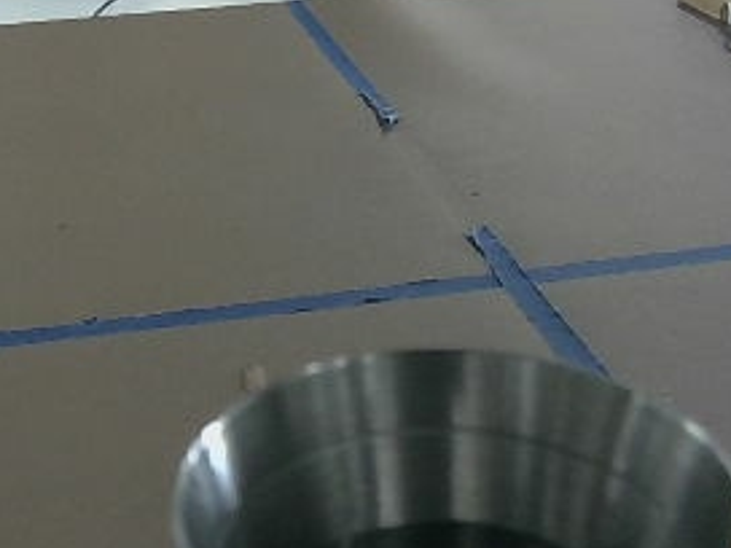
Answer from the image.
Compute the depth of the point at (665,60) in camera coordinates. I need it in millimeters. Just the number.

624

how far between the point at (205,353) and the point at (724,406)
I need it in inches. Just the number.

5.7

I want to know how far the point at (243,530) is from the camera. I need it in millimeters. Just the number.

126

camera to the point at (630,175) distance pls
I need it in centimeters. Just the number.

48.6

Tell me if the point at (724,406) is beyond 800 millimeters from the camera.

no

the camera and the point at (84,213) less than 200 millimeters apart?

no

